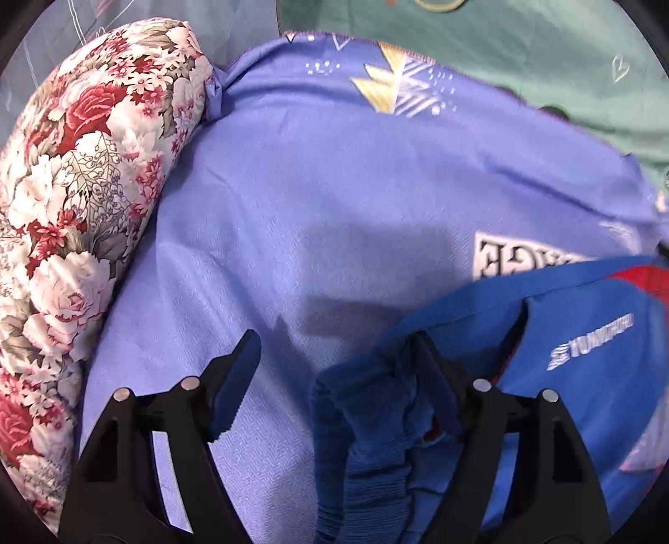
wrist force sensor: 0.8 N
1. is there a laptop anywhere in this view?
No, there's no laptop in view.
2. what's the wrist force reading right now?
The wrist force sensor reads 0.8 N.
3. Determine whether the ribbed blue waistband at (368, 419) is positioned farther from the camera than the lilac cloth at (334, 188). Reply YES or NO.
NO
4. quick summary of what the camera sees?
Black gripper fingers are over a blue garment with a ribbed edge, lying on a purple printed cloth beside a floral cushion or fabric bundle.
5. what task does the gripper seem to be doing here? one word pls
Folding
